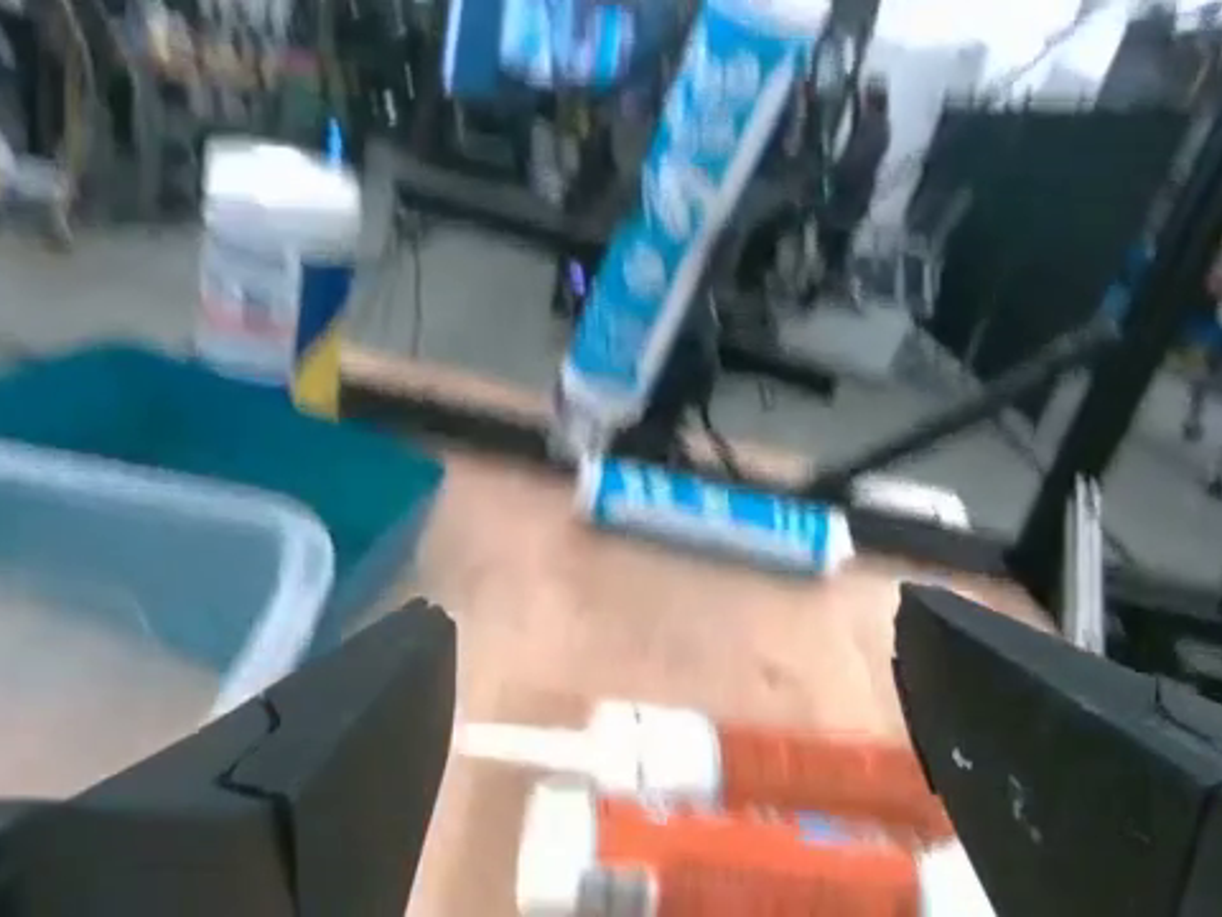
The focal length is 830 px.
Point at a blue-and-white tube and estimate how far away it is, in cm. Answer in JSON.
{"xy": [729, 520], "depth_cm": 64.0}
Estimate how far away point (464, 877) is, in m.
0.346
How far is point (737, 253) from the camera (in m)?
0.395
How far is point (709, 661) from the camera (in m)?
0.526
